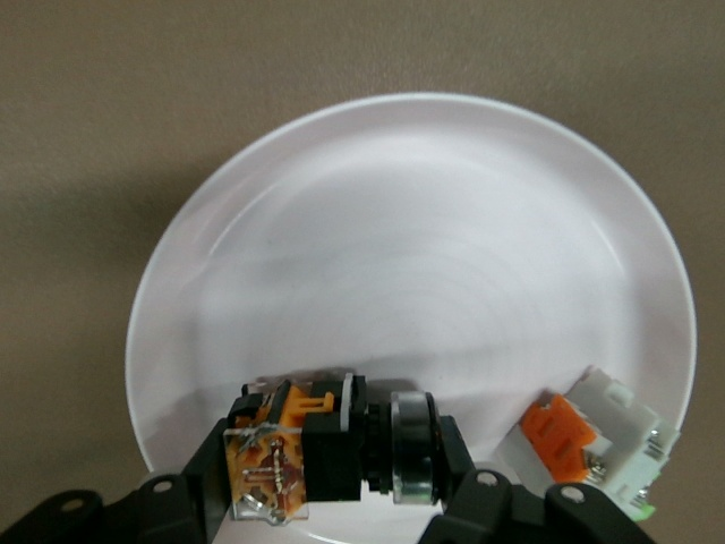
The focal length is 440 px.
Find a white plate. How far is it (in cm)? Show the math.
Pixel: (444, 244)
Edge pixels: (141, 285), (683, 270)
Apparent size = √((683 − 141)² + (285 − 270)²) = 542 px
Physical size ≈ 16.6 cm
Depth = focal length × physical size ÷ apparent size = 440 × 16.6 ÷ 542 = 13.5 cm
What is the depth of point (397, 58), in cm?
13.2
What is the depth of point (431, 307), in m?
0.150
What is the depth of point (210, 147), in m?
0.136
